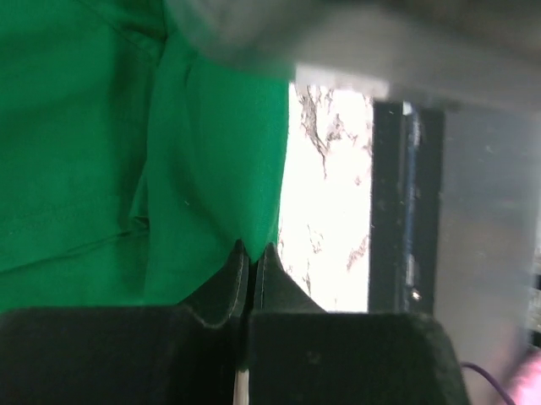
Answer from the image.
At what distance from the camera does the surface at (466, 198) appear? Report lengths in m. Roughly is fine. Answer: Looks like 0.43 metres.
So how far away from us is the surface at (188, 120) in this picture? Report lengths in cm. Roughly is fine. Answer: Looks like 16 centimetres.
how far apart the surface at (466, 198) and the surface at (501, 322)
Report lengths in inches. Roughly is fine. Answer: Close to 11 inches.
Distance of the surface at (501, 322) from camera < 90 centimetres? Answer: Yes
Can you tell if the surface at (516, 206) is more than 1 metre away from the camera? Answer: No
